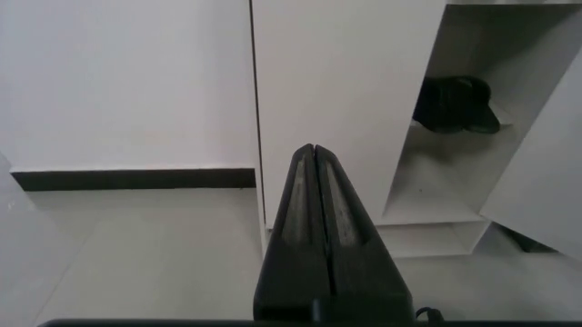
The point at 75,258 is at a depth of 26.7 inches.
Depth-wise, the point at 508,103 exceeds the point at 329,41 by 7.5 inches.
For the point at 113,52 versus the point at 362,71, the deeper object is the point at 113,52.
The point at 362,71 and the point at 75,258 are 29.5 inches apart.
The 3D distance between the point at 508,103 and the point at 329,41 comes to 16.4 inches.
